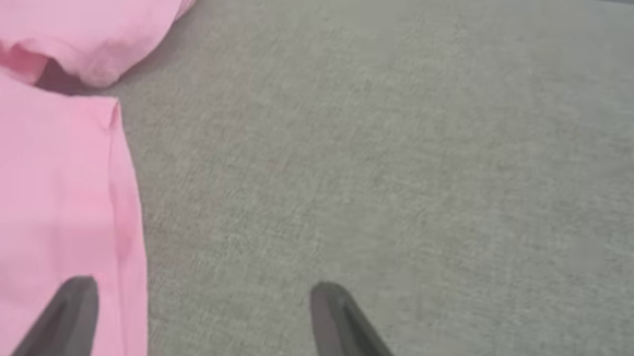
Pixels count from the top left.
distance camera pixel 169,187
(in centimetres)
Pixel 169,187 has a depth from the camera of 20.5 centimetres.
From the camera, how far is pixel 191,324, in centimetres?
From the lens, pixel 191,324 is about 16.4 centimetres away.
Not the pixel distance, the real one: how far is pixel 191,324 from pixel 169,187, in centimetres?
The straight-line distance between pixel 191,324 and pixel 169,187 is 6.2 centimetres.
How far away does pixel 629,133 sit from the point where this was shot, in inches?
The range from the camera to pixel 629,133 is 9.6 inches.
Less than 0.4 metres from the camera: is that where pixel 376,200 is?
yep
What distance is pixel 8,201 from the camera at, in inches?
Measured from the camera, pixel 8,201 is 6.1 inches away.
